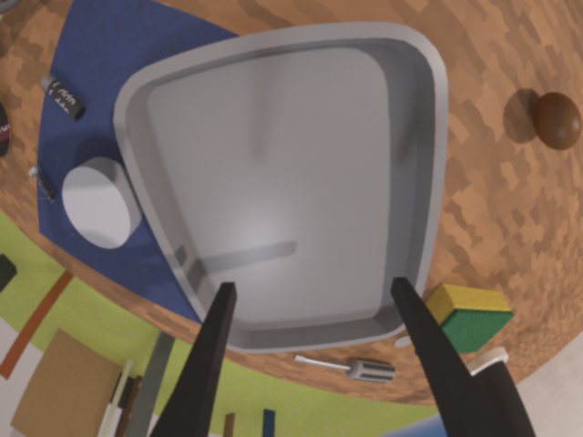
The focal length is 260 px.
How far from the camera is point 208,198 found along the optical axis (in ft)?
0.481

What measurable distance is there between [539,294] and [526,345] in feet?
0.662

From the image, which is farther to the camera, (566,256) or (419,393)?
(419,393)

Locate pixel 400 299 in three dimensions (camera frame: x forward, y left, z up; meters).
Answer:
(0.098, -0.046, -0.034)

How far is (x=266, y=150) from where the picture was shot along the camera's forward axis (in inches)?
5.22

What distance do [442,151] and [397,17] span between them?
2.92 inches

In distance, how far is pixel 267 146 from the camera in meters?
0.131

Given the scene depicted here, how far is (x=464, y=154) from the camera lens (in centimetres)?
13.4

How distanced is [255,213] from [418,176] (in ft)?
0.324

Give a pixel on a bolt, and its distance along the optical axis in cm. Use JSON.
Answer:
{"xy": [42, 181], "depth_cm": 13.2}

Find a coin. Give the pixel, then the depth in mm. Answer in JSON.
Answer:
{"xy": [402, 340], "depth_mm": 232}

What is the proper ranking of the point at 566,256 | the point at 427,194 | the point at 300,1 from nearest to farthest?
the point at 300,1
the point at 427,194
the point at 566,256

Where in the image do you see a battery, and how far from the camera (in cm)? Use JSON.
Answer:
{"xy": [63, 96], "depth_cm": 10.2}

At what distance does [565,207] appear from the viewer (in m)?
0.152

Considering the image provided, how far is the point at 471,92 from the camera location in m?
0.114

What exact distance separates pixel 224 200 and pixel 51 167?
147 millimetres

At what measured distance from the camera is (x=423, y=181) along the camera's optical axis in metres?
0.131

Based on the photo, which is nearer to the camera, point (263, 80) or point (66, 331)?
point (263, 80)

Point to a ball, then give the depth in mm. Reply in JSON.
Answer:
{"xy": [557, 121], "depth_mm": 88}

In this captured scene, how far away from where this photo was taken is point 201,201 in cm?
14.8

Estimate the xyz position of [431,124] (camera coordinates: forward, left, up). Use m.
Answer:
(0.108, -0.068, 0.046)

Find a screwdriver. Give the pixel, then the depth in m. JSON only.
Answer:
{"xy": [355, 368], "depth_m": 0.231}

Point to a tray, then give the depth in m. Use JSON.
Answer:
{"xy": [293, 176], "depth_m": 0.140}
